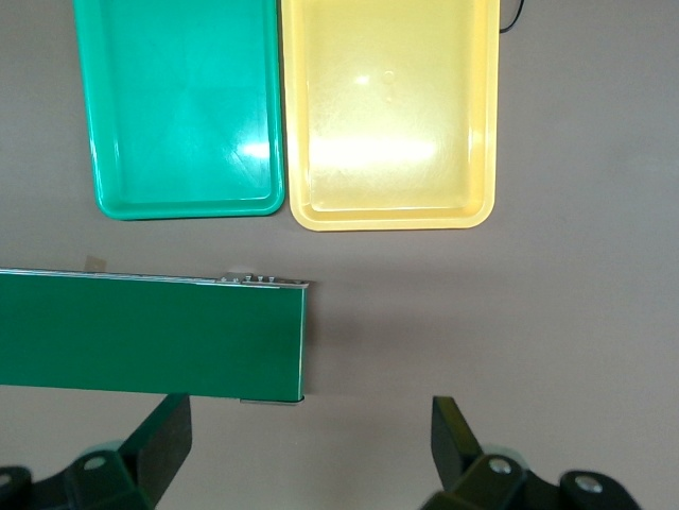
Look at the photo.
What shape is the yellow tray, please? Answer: Rectangular with rounded corners
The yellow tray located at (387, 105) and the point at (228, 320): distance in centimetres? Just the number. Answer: 34.5
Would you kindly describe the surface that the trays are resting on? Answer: They are resting on a plain, mostly smooth grey surface.
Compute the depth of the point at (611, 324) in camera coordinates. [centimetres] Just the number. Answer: 57.6
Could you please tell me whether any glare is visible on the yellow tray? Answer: Yes, there are bright reflections of light on its glossy surface.
